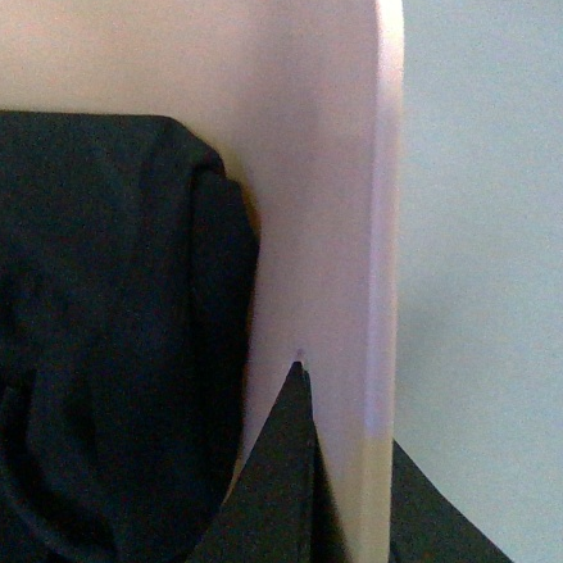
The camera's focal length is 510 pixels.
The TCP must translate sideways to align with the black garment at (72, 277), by 8 cm left.
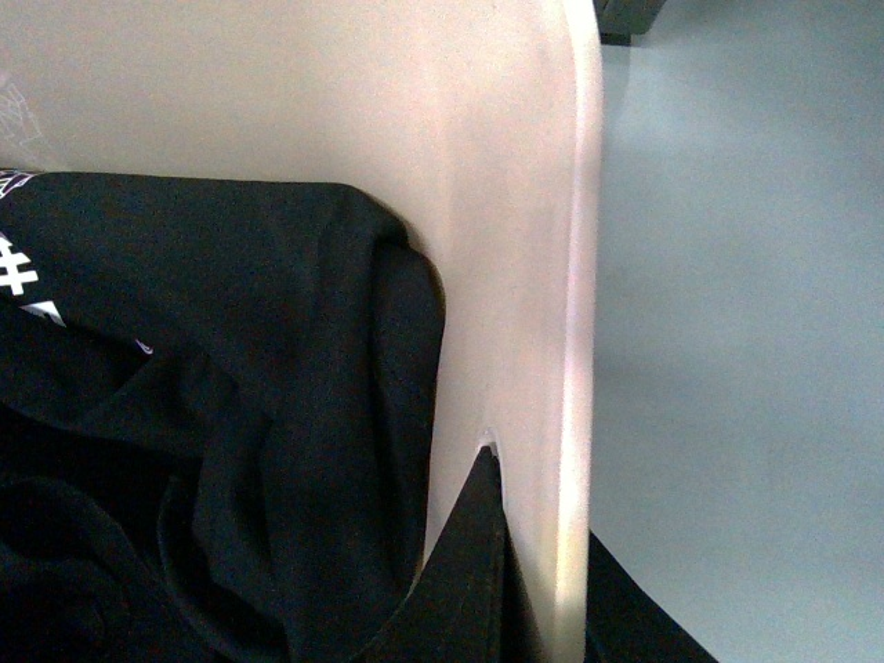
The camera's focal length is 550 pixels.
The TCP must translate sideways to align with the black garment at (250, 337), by 8 cm left.
